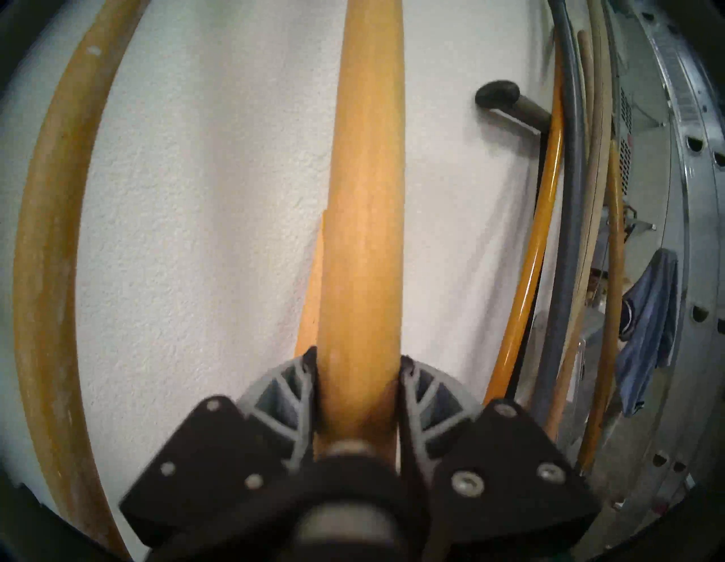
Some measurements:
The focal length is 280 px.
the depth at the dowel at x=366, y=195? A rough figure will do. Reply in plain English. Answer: Depth: 9 centimetres.
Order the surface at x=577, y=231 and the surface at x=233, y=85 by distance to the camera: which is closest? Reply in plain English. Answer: It looks like the surface at x=233, y=85 is nearer.
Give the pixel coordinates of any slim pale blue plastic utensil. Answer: I don't see the slim pale blue plastic utensil anywhere in the frame.
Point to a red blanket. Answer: I can't tell, because I don't see any red blanket.
